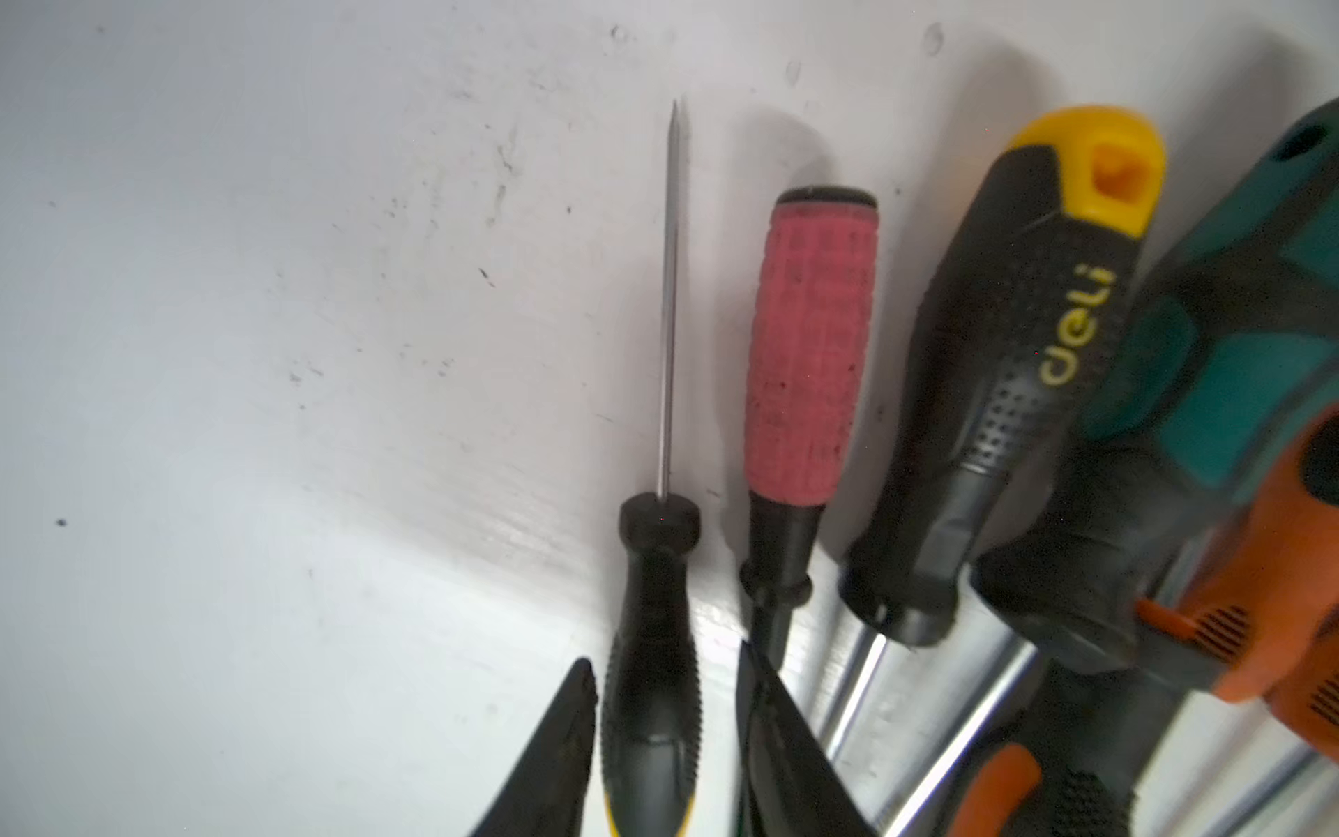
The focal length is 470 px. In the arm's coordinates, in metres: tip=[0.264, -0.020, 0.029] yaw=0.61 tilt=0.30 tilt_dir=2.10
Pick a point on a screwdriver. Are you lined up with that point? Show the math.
Screwdriver: at (653, 699)
Spot straight below the gripper: (666, 675)
Offset right in the picture: about -0.003 m
Offset up in the picture: about 0.001 m
Picture right, in the arm's axes = (cos(yaw), sin(yaw)) = (cos(0.61), sin(0.61)) = (0.820, 0.573)
Picture up, in the arm's axes = (-sin(yaw), cos(yaw)) = (-0.573, 0.820)
Move = offset right * picture right + offset up * picture up = -0.003 * (0.820, 0.573) + 0.001 * (-0.573, 0.820) = (-0.003, -0.001) m
Goal = tip + move = (0.264, -0.020) + (-0.003, -0.001) = (0.261, -0.021) m
Length of the move = sqrt((-0.003)^2 + (-0.001)^2) = 0.003 m
Lined up (within 0.02 m)? 0.003 < 0.02, so yes
